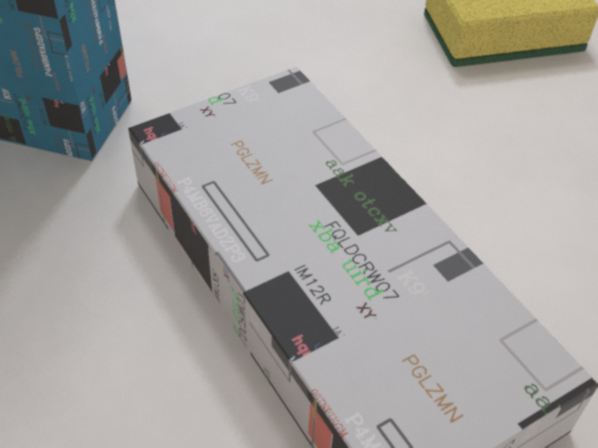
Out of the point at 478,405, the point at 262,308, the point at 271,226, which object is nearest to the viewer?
the point at 478,405

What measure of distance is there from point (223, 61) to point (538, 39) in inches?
7.83

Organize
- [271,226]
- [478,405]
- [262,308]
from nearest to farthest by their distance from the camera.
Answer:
1. [478,405]
2. [262,308]
3. [271,226]

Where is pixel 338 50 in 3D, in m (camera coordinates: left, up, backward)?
(-0.026, 0.112, -0.524)

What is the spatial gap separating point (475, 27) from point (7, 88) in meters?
0.273

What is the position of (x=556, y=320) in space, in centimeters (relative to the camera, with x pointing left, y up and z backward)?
(-12.4, -4.6, -39.1)

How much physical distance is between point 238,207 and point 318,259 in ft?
0.154

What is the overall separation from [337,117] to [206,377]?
5.84 inches

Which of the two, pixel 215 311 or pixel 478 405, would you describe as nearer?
pixel 478 405

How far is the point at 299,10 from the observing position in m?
0.552

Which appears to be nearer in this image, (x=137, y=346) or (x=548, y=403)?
(x=548, y=403)

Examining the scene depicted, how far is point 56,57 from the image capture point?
0.400 metres

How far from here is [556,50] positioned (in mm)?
523

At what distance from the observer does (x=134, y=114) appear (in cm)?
47.9

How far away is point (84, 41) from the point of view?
16.17 inches

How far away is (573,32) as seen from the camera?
51.4cm

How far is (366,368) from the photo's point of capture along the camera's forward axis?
1.057 feet

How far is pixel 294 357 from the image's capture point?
324mm

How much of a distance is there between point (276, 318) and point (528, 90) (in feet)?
0.841

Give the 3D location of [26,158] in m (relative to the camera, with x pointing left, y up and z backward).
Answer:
(0.152, 0.037, -0.453)

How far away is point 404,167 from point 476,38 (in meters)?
0.106

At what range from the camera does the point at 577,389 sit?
1.045 ft

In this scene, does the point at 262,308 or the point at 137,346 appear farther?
the point at 137,346
